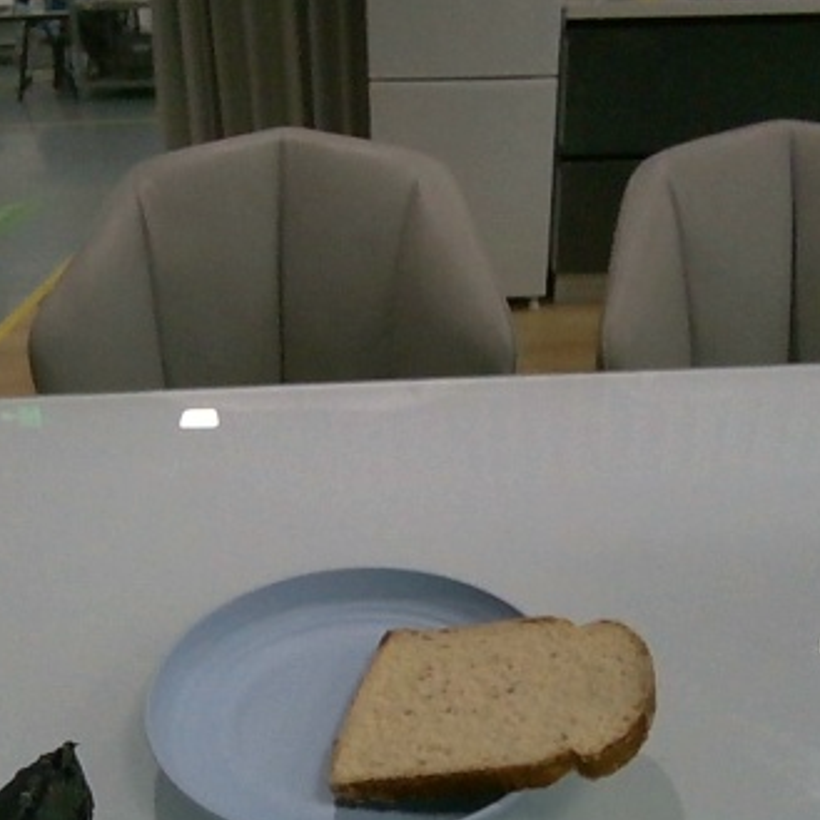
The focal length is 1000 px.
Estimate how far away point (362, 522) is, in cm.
66.0
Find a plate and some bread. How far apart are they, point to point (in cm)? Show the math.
Plate: at (252, 689), depth ≈ 50.4 cm
Bread: at (484, 711), depth ≈ 43.3 cm
Offset across the image ≈ 10.9 cm
Depth offset = 50.4 − 43.3 = 7.1 cm
Distance = √(offset across the image² + depth offset²) = √(10.9² + 7.1²) = 13.0 cm
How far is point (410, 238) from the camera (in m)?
0.99
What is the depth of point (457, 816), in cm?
41.7
